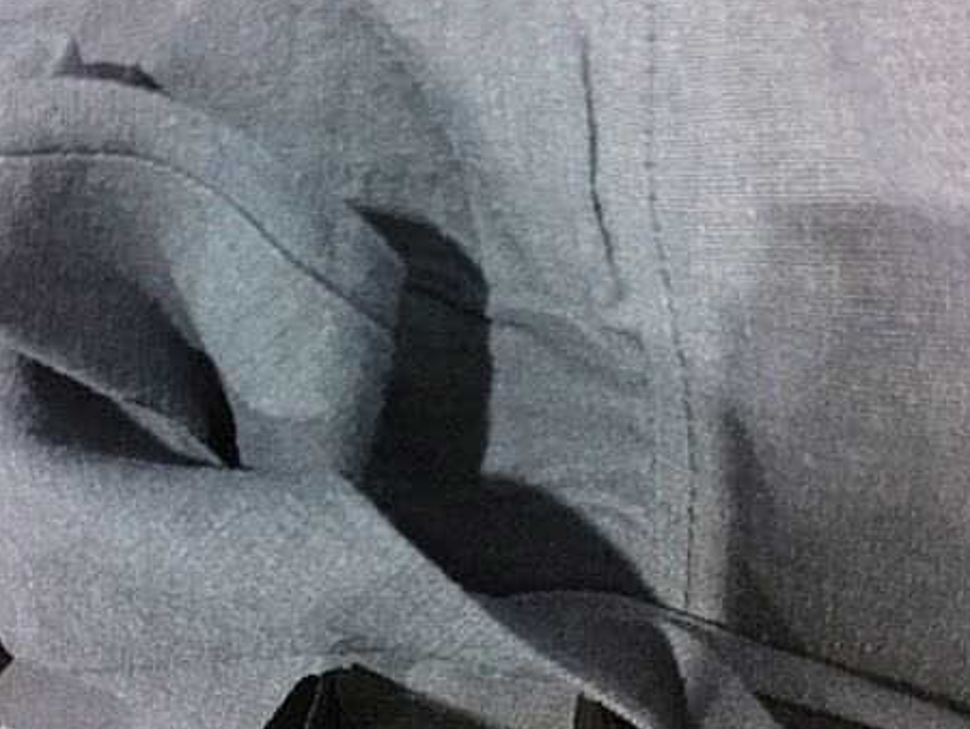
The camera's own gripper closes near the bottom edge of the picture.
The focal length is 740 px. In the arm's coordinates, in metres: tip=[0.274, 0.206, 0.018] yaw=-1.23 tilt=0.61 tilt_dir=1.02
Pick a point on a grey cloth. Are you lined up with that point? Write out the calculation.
Grey cloth: pixel (583, 277)
Where the gripper would land if lowered vertically: (464, 703)
Offset right in the image ≈ 0.018 m
Offset up in the image ≈ 0.058 m
Image right, in the arm's axes = (cos(yaw), sin(yaw)) = (cos(-1.23), sin(-1.23)) = (0.334, -0.942)
Image up, in the arm's axes = (-sin(yaw), cos(yaw)) = (0.942, 0.334)
Move = offset right * image right + offset up * image up = 0.018 * (0.334, -0.942) + 0.058 * (0.942, 0.334) = (0.061, 0.002) m
New position = tip + move = (0.274, 0.206) + (0.061, 0.002) = (0.335, 0.208) m
Distance to move = sqrt(0.061^2 + 0.002^2) = 0.061 m
Lined up (within 0.02 m)? 0.061 >= 0.02, so no
